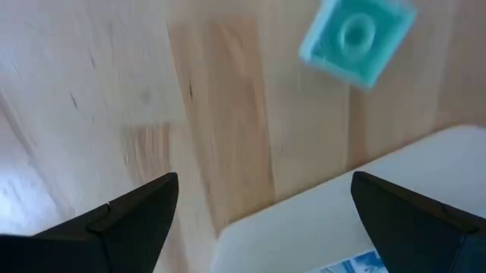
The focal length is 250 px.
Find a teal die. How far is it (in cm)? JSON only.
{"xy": [360, 27], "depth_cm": 9.6}
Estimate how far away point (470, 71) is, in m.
0.12
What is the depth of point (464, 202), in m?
0.10
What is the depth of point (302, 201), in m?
0.14
